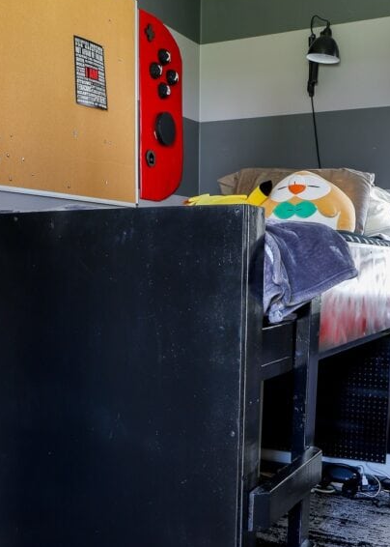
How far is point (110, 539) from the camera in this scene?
47.6 inches

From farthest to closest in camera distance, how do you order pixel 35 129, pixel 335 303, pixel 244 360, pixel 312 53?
pixel 312 53, pixel 35 129, pixel 335 303, pixel 244 360

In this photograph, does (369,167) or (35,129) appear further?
(369,167)

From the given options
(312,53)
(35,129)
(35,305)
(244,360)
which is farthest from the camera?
(312,53)

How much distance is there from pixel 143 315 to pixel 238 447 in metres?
0.29

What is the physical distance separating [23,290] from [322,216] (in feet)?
3.22

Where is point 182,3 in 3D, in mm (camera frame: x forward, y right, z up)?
(2966, -58, 1184)

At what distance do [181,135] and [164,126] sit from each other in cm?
16

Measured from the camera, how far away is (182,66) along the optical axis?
9.72 ft

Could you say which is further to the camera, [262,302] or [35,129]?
[35,129]

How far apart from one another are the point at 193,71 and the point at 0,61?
1.32 meters

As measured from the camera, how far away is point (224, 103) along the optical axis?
306cm

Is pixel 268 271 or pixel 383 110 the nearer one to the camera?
pixel 268 271

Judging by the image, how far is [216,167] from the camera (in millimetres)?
3095

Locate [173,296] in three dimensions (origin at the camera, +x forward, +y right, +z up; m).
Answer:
(1.14, -0.04, -0.04)

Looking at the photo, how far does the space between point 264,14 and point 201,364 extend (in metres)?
2.27

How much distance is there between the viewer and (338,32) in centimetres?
281

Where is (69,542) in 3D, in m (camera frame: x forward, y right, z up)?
(1.26, -0.26, -0.55)

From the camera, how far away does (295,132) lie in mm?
2900

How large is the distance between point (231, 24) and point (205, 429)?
2.39 meters

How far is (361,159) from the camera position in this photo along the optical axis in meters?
2.77

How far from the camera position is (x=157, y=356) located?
1155 mm

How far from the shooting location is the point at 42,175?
2.08 m
